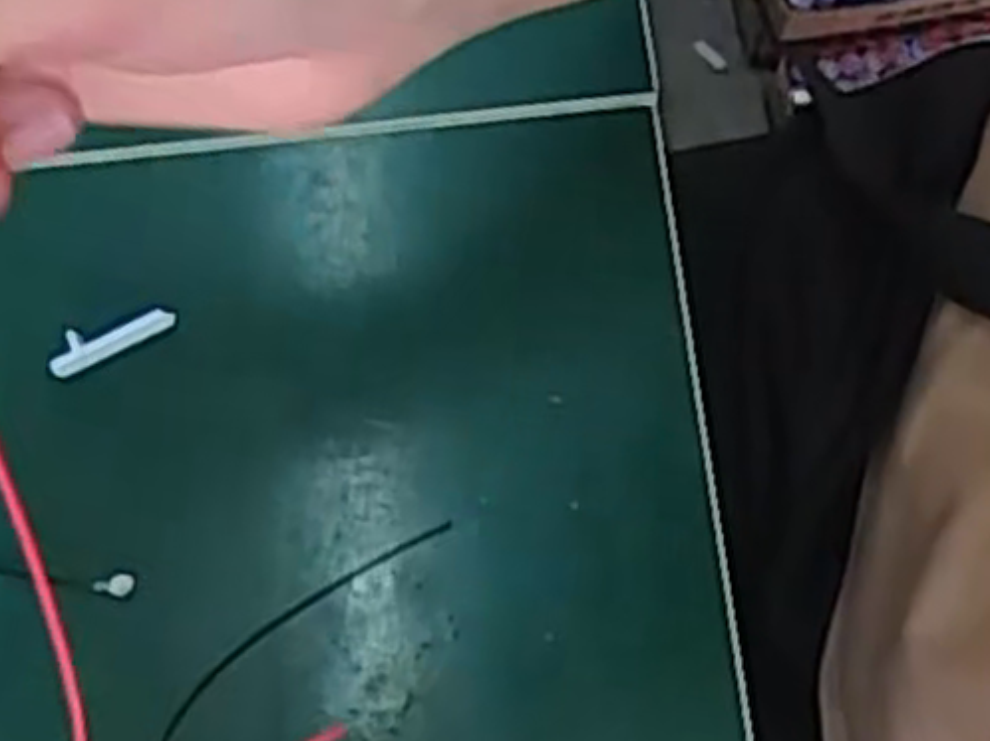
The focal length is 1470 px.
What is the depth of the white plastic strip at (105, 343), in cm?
35.3
